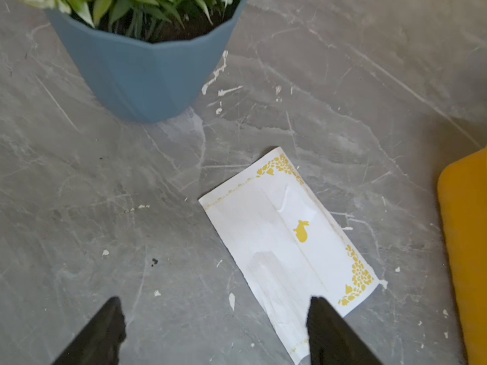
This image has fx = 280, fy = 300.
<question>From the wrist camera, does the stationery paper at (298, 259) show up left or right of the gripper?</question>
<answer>right</answer>
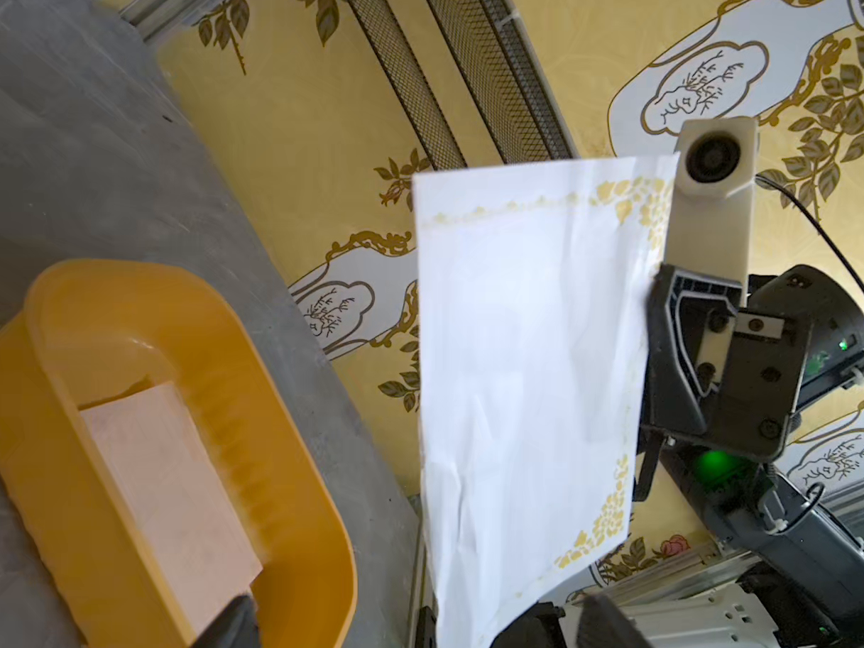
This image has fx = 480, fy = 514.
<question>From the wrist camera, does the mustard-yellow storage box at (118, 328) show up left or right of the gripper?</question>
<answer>left</answer>
